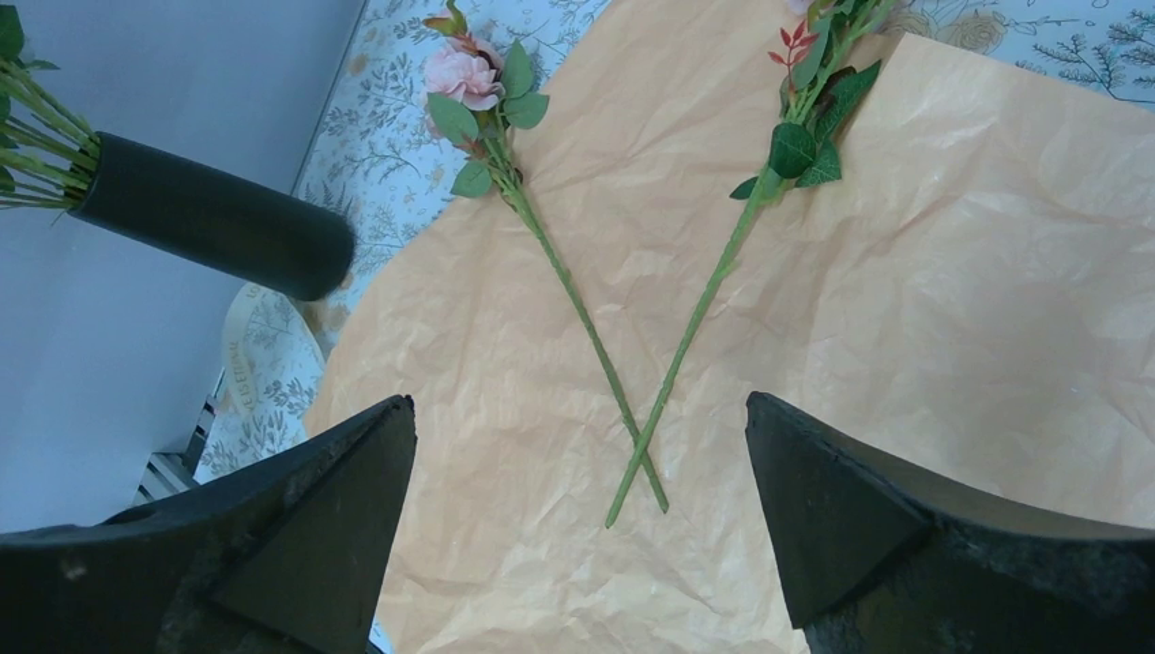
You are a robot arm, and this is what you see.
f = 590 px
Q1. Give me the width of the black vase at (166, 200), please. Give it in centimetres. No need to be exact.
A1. Approx. 8 centimetres.

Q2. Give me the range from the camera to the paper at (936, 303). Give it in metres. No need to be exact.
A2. Approx. 0.29 metres.

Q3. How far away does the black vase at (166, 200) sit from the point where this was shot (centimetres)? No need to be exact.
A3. Approx. 47 centimetres.

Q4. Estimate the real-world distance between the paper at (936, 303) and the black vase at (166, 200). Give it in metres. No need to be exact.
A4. Approx. 0.55 metres.

